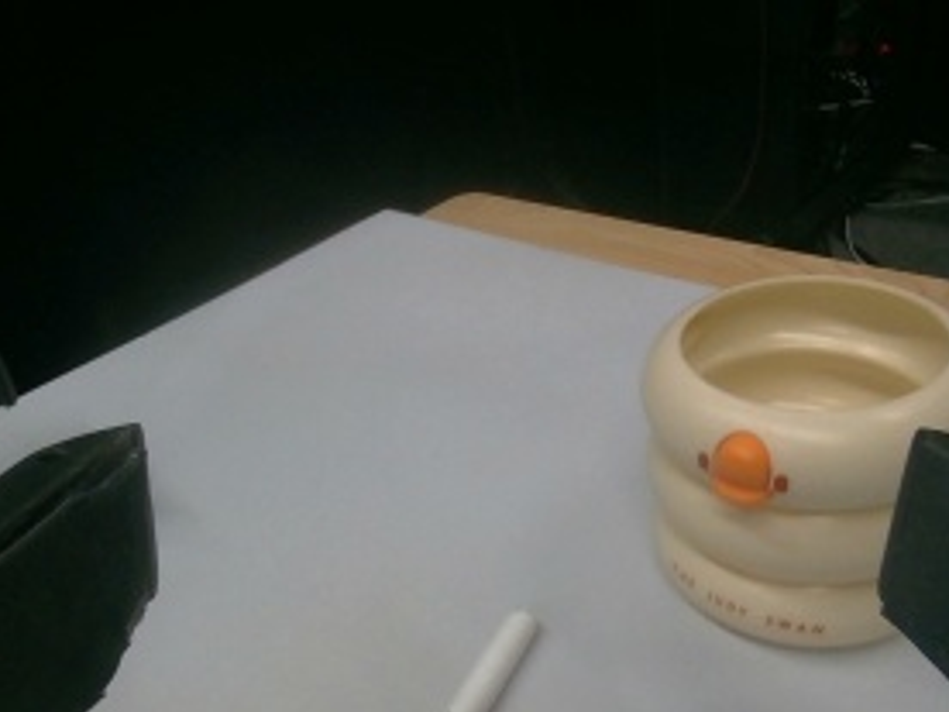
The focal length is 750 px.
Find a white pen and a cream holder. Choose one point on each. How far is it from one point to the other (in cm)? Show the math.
White pen: pixel (483, 686), depth ~ 26.3 cm
Cream holder: pixel (806, 366), depth ~ 27.4 cm
Gap across the image ~ 16.5 cm
Depth gap = 27.4 - 26.3 = 1.1 cm
Total distance = sqrt(gap across the image**2 + depth gap**2) = sqrt(16.5**2 + 1.1**2) = 16.5 cm
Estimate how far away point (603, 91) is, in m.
1.565
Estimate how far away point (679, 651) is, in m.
0.270
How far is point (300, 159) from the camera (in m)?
1.261
